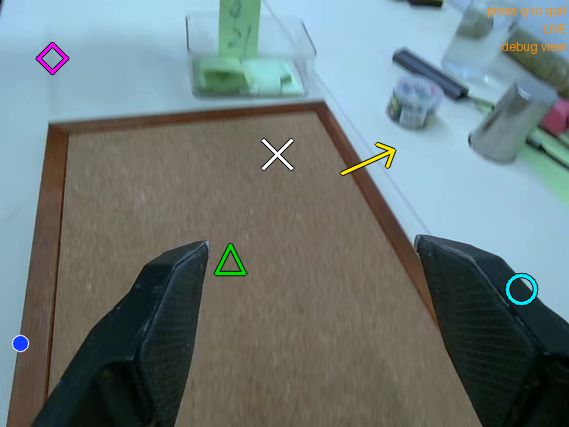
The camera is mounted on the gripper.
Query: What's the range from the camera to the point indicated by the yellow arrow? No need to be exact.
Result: About 16 in.
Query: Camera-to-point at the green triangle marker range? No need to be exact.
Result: About 11 in.
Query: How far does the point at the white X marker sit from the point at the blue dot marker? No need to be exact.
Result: About 10 in.
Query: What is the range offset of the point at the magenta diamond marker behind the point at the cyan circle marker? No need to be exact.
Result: About 14 in.
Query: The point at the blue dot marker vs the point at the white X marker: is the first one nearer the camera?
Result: Yep.
